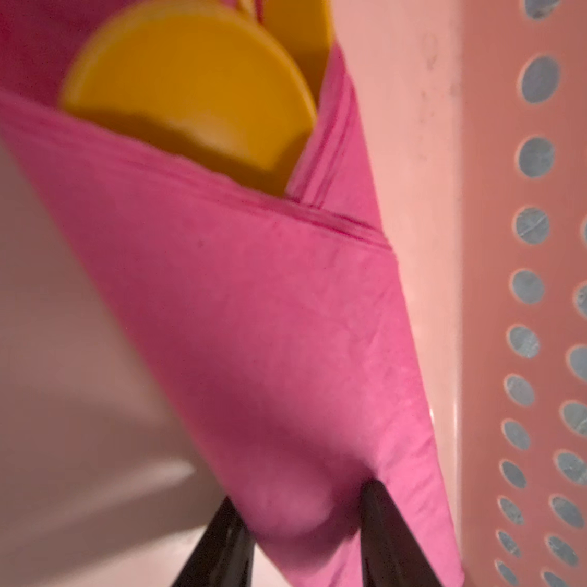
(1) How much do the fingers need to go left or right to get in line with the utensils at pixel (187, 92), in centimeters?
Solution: Left: 1.6 cm
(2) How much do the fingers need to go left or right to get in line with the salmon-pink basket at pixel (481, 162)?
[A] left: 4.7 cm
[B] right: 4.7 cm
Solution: B
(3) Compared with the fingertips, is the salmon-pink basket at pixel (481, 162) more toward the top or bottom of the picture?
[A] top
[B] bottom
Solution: A
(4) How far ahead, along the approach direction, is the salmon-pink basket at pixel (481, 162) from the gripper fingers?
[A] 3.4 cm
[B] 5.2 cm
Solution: A
